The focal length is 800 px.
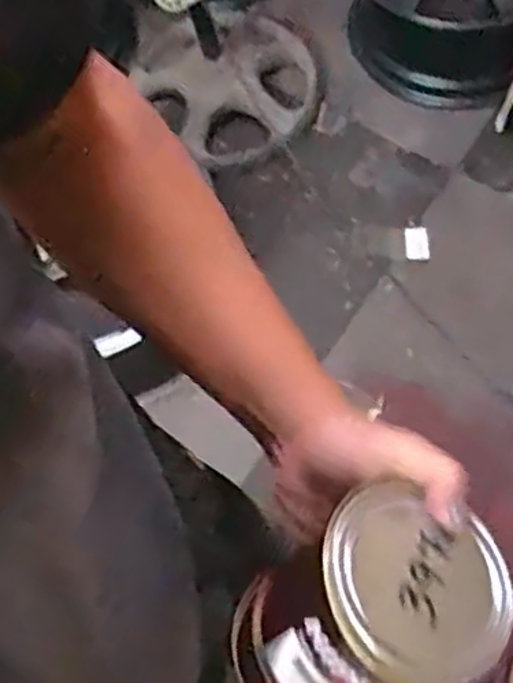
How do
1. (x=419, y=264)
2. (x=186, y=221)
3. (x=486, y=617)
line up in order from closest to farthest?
(x=486, y=617) < (x=186, y=221) < (x=419, y=264)

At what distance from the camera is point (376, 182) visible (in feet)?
5.77

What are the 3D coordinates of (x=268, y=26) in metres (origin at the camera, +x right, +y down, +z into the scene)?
(0.037, -0.671, 1.798)

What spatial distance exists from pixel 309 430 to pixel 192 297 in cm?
9.6

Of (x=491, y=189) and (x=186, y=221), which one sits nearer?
(x=186, y=221)

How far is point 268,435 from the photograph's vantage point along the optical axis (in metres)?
0.47

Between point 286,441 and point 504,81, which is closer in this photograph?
point 286,441

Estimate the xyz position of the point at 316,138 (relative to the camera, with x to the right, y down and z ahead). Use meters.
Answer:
(0.141, -0.446, 1.819)

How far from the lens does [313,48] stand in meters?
1.84

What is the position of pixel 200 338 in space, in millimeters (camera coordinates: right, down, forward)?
(-29, -1, 458)

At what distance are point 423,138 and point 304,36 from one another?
356mm

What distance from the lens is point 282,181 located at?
5.402 ft

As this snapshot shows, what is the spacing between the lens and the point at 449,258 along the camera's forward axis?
5.210 ft

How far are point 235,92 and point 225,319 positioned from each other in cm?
138.0

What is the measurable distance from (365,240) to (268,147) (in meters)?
0.26

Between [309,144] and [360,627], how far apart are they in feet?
5.17

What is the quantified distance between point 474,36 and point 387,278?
0.57 m

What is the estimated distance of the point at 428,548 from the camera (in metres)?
0.39

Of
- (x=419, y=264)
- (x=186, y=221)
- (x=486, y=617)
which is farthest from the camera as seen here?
(x=419, y=264)

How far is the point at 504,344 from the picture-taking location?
1476 millimetres

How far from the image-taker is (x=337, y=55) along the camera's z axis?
5.977 feet

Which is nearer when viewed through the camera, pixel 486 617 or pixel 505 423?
pixel 486 617

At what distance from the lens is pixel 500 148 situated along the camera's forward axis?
1668mm
